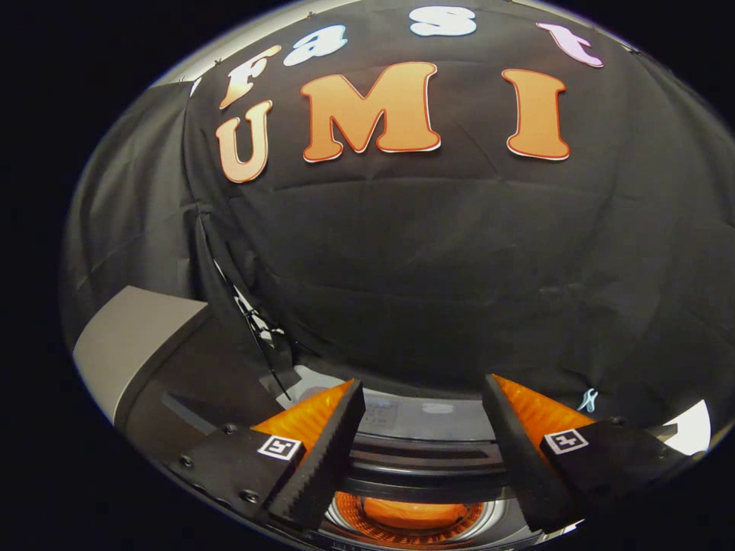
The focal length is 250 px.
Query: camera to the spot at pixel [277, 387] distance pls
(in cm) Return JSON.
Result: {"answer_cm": 118.4}
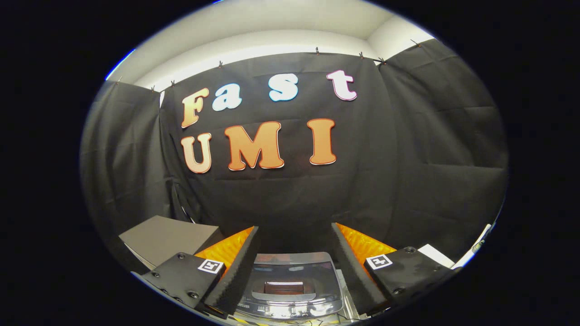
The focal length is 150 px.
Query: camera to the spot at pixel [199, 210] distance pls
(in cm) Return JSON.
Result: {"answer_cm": 102.4}
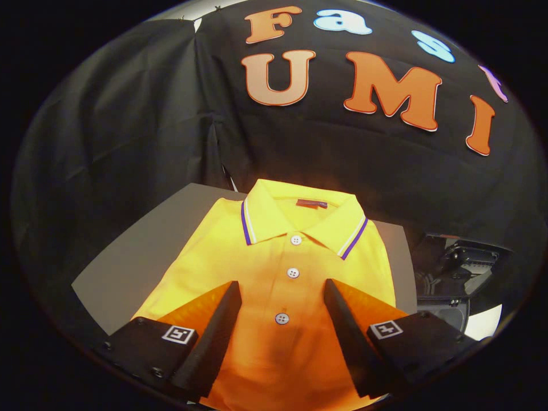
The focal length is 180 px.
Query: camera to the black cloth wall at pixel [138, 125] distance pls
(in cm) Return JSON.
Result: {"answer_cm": 47.7}
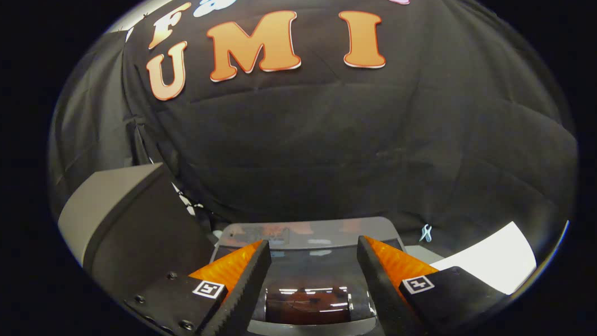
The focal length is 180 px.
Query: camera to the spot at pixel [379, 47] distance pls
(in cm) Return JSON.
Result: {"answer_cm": 48.6}
